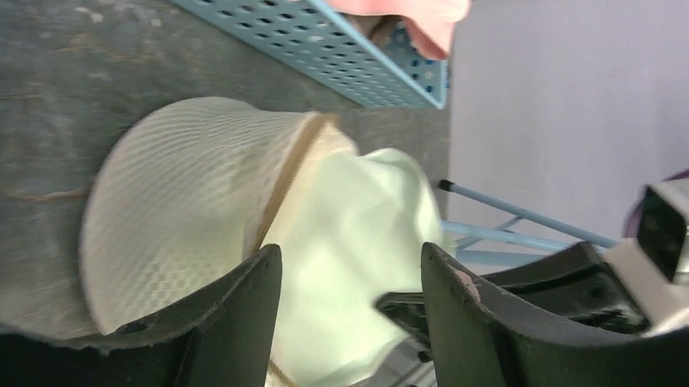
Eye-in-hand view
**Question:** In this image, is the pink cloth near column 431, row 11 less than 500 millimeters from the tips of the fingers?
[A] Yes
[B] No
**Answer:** A

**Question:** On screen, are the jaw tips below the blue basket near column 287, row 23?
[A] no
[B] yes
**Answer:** B

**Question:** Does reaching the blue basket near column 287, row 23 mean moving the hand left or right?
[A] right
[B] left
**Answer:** B

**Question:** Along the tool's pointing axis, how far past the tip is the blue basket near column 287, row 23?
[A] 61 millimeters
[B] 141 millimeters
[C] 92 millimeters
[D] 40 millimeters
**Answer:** B

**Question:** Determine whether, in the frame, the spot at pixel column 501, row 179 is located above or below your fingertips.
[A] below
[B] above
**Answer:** B

